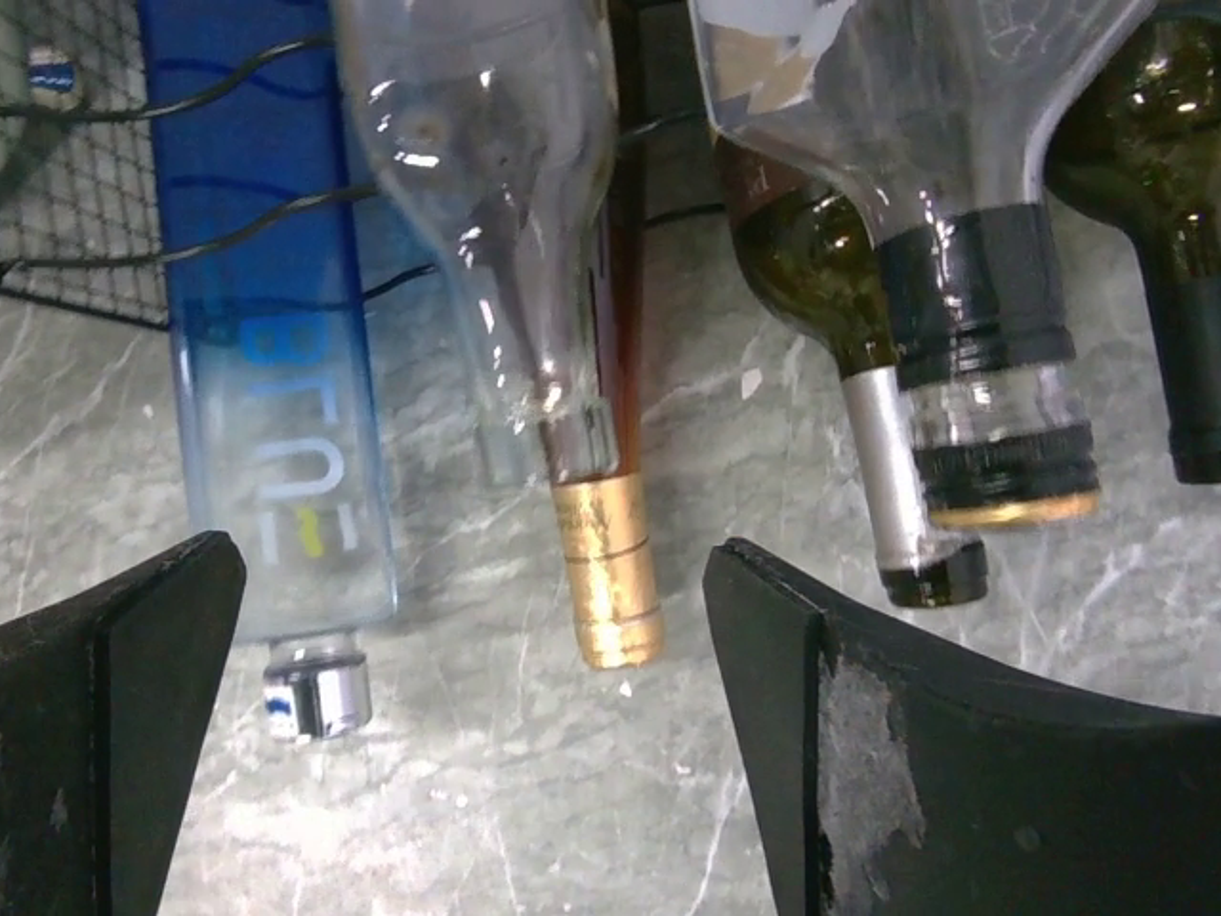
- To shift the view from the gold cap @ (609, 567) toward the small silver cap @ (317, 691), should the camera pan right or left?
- Left.
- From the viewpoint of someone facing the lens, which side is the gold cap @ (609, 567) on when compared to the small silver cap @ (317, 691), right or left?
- Left.
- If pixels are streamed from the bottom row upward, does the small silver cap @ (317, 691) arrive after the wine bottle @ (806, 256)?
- No.
